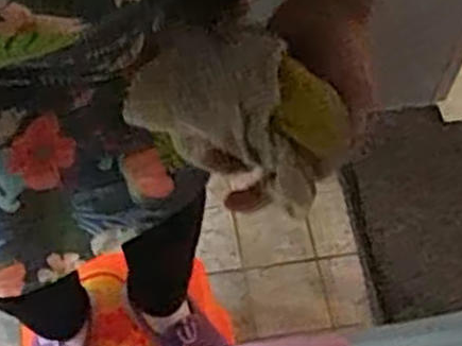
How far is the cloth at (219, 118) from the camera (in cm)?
42.6
